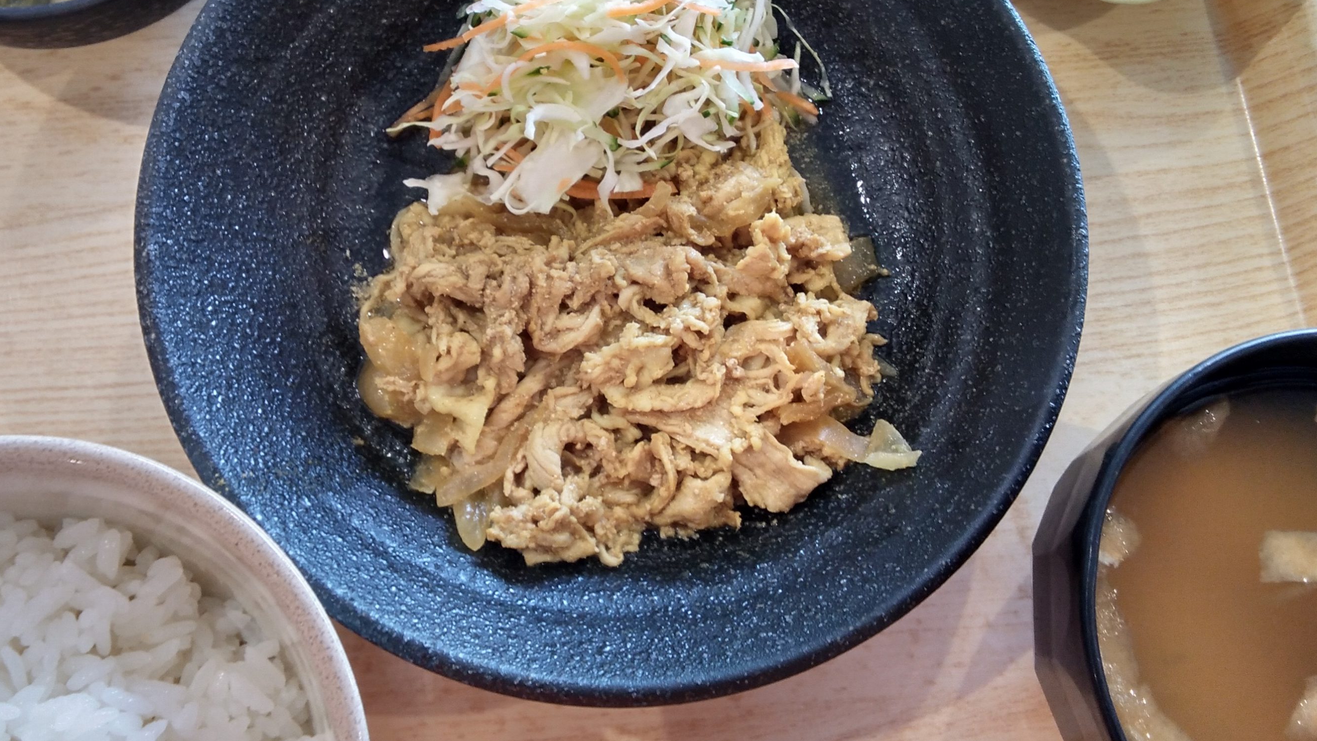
measured distance the curry teriyaki pork near [627, 360] to the black ceramic bowl near [336, 192]: 8.9 cm
